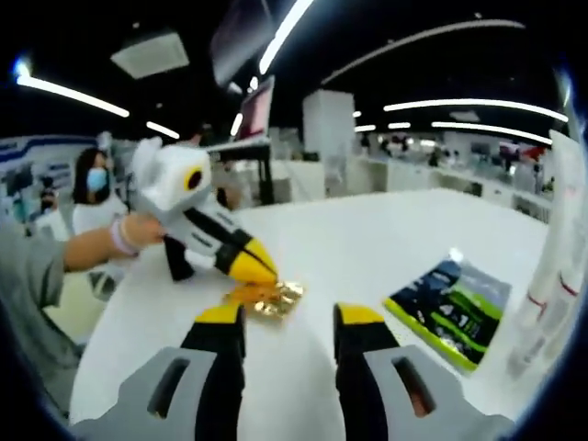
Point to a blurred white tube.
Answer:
[550, 276]

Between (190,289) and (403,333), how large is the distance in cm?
22.0

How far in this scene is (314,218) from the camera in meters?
0.406

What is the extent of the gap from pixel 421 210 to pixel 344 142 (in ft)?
12.271

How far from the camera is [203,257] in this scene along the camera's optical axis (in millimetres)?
264

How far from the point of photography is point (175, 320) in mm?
146

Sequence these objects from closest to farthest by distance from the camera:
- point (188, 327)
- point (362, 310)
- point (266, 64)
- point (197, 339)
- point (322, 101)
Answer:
1. point (197, 339)
2. point (362, 310)
3. point (188, 327)
4. point (266, 64)
5. point (322, 101)

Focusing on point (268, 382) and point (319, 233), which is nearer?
point (268, 382)

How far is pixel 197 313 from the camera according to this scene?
0.519ft

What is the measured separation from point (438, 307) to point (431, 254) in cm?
11.9

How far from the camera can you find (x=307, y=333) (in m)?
0.140

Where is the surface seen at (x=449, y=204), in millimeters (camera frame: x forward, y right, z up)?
(474, 507, 52)

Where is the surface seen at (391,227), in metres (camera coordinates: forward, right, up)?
(0.336, 0.189, -0.013)

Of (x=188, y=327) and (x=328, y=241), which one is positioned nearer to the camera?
(x=188, y=327)

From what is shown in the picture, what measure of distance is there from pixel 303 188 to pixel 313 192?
11.7 centimetres

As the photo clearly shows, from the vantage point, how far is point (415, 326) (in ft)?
0.404

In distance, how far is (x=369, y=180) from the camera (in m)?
3.081

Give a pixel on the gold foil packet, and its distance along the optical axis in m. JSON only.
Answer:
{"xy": [269, 299], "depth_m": 0.172}

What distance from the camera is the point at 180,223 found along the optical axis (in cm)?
18.3
